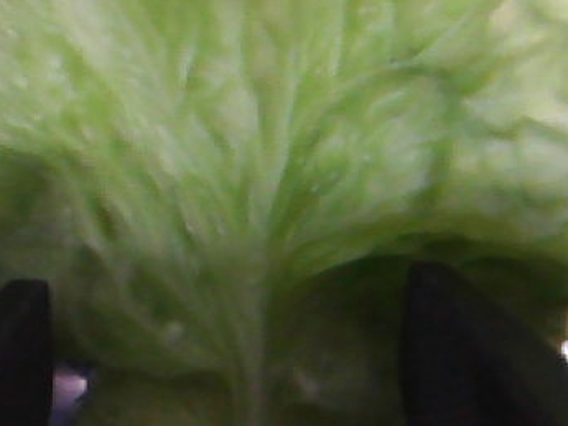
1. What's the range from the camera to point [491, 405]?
3.7 in.
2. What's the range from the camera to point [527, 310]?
4.7 in.
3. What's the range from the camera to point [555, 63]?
4.1 in.
